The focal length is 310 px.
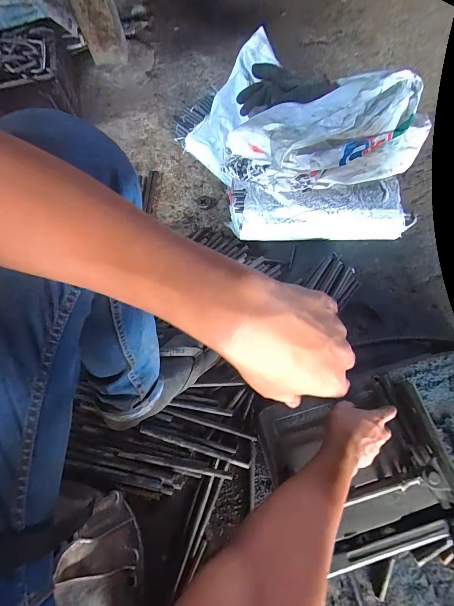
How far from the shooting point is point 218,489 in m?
0.552

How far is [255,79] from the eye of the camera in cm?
72.6

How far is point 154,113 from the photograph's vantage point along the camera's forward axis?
94.3 centimetres

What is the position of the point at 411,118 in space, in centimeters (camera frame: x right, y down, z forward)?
(36.7, -36.6, 62.2)

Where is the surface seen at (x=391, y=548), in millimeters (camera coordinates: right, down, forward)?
(246, 366, 468)

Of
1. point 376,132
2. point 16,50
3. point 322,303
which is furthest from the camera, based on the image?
point 16,50

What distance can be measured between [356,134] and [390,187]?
18.0cm

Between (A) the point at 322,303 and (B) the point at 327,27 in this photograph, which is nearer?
(A) the point at 322,303

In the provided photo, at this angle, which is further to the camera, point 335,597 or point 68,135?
point 335,597

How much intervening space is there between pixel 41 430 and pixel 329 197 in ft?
2.165

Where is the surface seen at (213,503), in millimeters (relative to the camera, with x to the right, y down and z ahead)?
(-23, 347, 544)

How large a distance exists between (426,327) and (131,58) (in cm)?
113.8

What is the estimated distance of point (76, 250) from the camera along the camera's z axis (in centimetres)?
17.6

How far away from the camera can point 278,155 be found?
0.548m

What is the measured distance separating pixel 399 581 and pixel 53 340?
25.41 inches

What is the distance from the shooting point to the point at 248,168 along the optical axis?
2.074 ft

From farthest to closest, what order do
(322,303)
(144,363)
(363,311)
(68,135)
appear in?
(363,311) > (144,363) > (68,135) > (322,303)

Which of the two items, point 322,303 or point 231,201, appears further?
point 231,201

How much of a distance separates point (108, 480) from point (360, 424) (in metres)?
0.441

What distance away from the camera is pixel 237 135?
586 mm

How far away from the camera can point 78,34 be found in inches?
36.02

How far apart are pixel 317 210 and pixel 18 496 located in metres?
0.671

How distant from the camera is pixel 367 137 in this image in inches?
23.22
